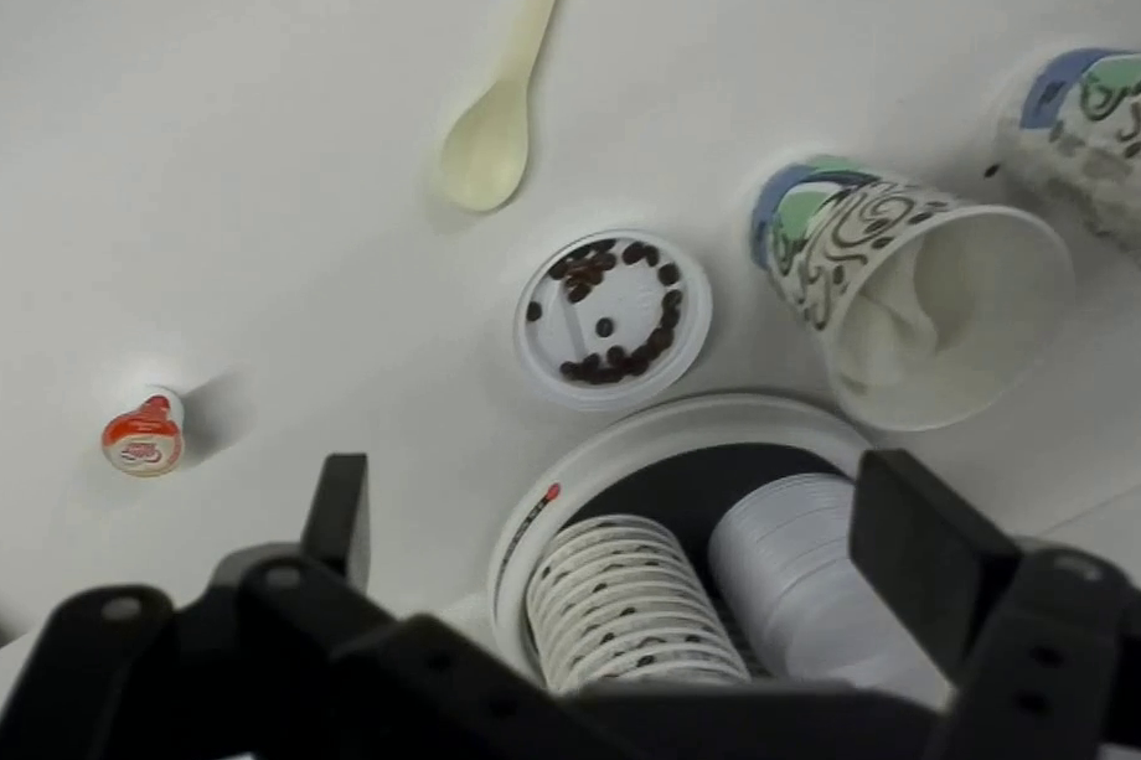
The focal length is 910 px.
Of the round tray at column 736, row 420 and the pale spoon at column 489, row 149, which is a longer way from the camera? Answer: I think the round tray.
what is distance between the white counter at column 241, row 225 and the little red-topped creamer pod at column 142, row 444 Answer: 10.4cm
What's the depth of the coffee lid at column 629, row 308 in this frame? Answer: I'd say 42.3cm.
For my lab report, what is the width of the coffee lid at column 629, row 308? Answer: It measures about 8.8cm.
